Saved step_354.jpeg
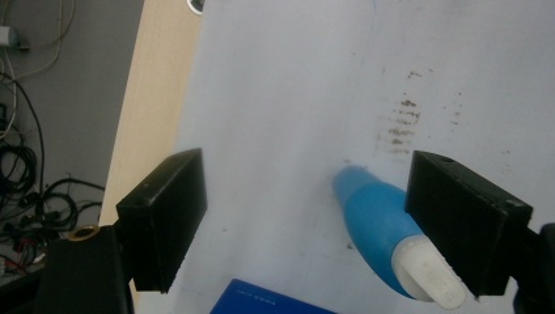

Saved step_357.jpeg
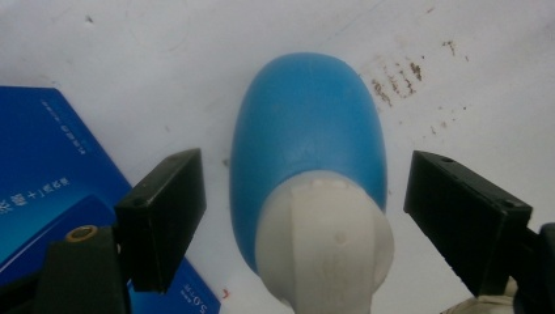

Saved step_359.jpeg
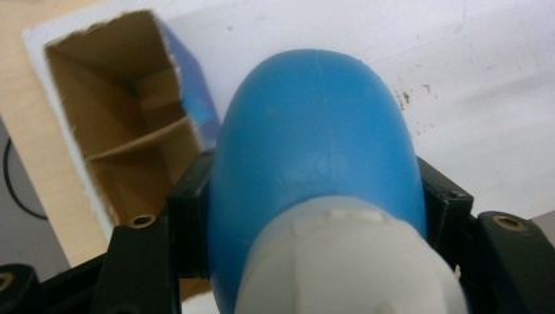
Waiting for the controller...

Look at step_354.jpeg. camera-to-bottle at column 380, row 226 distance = 0.179 metres
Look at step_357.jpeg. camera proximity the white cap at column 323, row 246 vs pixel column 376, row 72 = The white cap at column 323, row 246
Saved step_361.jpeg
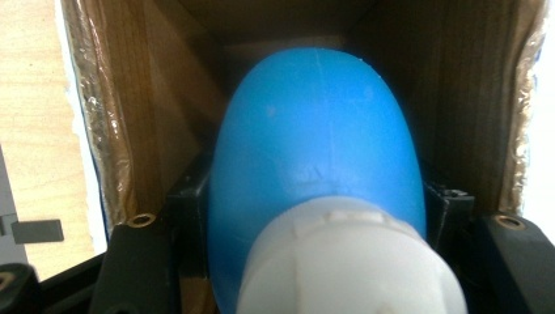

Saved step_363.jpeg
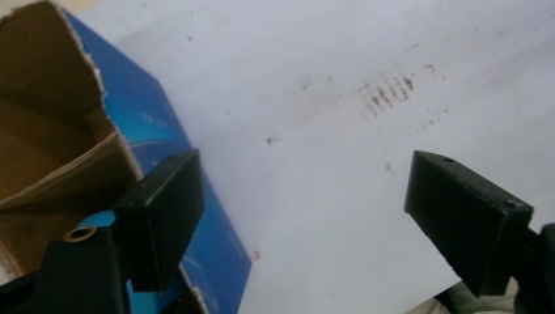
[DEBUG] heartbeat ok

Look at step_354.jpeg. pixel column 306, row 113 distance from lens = 0.340 metres
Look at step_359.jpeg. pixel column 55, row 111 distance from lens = 0.409 metres
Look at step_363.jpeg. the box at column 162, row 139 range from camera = 0.245 metres
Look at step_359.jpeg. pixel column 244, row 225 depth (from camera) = 0.070 metres
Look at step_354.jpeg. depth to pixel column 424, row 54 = 0.319 metres
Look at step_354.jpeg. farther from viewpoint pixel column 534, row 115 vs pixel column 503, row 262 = Pixel column 534, row 115
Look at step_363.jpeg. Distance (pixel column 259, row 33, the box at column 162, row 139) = 0.181 metres
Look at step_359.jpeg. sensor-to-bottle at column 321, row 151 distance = 0.071 metres
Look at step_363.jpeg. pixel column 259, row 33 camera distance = 0.340 metres
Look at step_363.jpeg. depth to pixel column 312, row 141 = 0.338 metres
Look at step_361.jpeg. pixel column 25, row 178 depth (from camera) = 0.252 metres
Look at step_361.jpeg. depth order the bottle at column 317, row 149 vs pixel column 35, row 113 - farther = Pixel column 35, row 113
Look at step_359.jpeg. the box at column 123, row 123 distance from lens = 0.330 metres
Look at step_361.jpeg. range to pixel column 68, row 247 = 0.265 metres
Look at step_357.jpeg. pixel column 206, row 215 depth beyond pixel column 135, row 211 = 0.196 metres
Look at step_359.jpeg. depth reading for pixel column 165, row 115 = 0.396 metres
